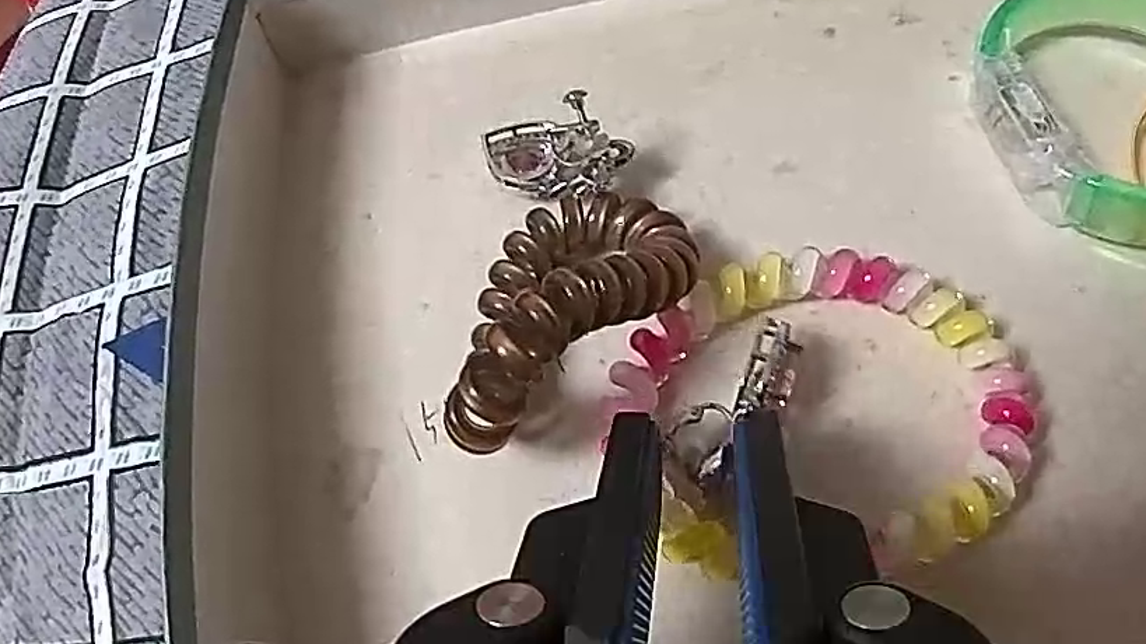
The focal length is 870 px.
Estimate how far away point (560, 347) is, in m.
0.138
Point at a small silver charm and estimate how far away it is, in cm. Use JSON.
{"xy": [547, 160], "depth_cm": 16.9}
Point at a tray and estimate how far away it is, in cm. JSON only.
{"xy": [773, 32], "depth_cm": 20.6}
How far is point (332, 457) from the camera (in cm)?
14.1
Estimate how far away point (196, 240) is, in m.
0.136
